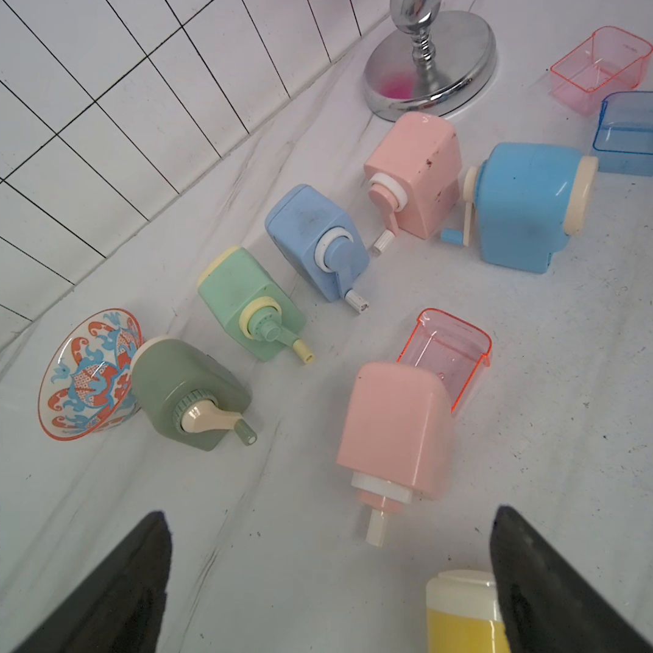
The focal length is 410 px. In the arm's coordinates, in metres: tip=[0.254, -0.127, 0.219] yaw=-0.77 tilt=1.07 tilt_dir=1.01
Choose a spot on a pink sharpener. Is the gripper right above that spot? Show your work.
Pink sharpener: at (398, 427)
Where the gripper would land: (432, 554)
Gap right in the image ≈ 0.001 m
Gap up in the image ≈ 0.055 m
Image right, in the arm's axes = (cos(yaw), sin(yaw)) = (cos(-0.77), sin(-0.77)) = (0.718, -0.696)
Image up, in the arm's axes = (-sin(yaw), cos(yaw)) = (0.696, 0.718)
Move = gap right · image right + gap up · image up = 0.001 · (0.718, -0.696) + 0.055 · (0.696, 0.718) = (0.039, 0.039) m
Target = tip + move = (0.254, -0.127) + (0.039, 0.039) = (0.293, -0.088) m
Length of the move = √(0.039² + 0.039²) = 0.055 m
Lined up (within 0.02 m)? 0.055 ≥ 0.02, so no
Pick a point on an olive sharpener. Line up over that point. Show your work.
Olive sharpener: at (187, 396)
Where the gripper would land: (432, 554)
Gap right in the image ≈ -0.150 m
Gap up in the image ≈ 0.093 m
Image right, in the arm's axes = (cos(yaw), sin(yaw)) = (cos(-0.77), sin(-0.77)) = (0.718, -0.696)
Image up, in the arm's axes = (-sin(yaw), cos(yaw)) = (0.696, 0.718)
Move = gap right · image right + gap up · image up = -0.150 · (0.718, -0.696) + 0.093 · (0.696, 0.718) = (-0.043, 0.171) m
Target = tip + move = (0.254, -0.127) + (-0.043, 0.171) = (0.211, 0.044) m
Length of the move = √((-0.043)² + 0.171²) = 0.176 m
Lined up before moving (within 0.02 m)? 0.176 ≥ 0.02, so no
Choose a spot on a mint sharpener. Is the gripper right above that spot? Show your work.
Mint sharpener: at (251, 300)
Where the gripper would land: (432, 554)
Gap right in the image ≈ -0.099 m
Gap up in the image ≈ 0.156 m
Image right, in the arm's axes = (cos(yaw), sin(yaw)) = (cos(-0.77), sin(-0.77)) = (0.718, -0.696)
Image up, in the arm's axes = (-sin(yaw), cos(yaw)) = (0.696, 0.718)
Move = gap right · image right + gap up · image up = -0.099 · (0.718, -0.696) + 0.156 · (0.696, 0.718) = (0.037, 0.181) m
Target = tip + move = (0.254, -0.127) + (0.037, 0.181) = (0.291, 0.054) m
Length of the move = √(0.037² + 0.181²) = 0.185 m
Lined up (within 0.02 m)? 0.185 ≥ 0.02, so no
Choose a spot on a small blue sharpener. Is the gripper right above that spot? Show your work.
Small blue sharpener: at (308, 235)
Where the gripper would land: (432, 554)
Gap right in the image ≈ -0.051 m
Gap up in the image ≈ 0.197 m
Image right, in the arm's axes = (cos(yaw), sin(yaw)) = (cos(-0.77), sin(-0.77)) = (0.718, -0.696)
Image up, in the arm's axes = (-sin(yaw), cos(yaw)) = (0.696, 0.718)
Move = gap right · image right + gap up · image up = -0.051 · (0.718, -0.696) + 0.197 · (0.696, 0.718) = (0.100, 0.177) m
Target = tip + move = (0.254, -0.127) + (0.100, 0.177) = (0.354, 0.050) m
Length of the move = √(0.100² + 0.177²) = 0.203 m
Lined up (within 0.02 m)? 0.203 ≥ 0.02, so no
